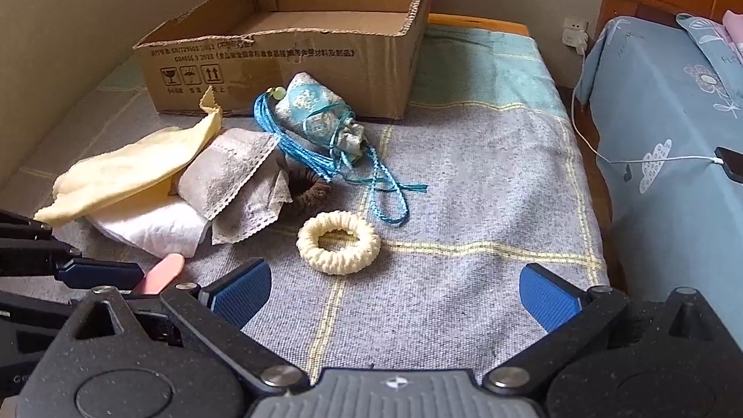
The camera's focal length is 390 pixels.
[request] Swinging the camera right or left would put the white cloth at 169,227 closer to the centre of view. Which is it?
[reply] Left.
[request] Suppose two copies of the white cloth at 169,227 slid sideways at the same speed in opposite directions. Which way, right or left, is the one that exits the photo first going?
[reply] Left.
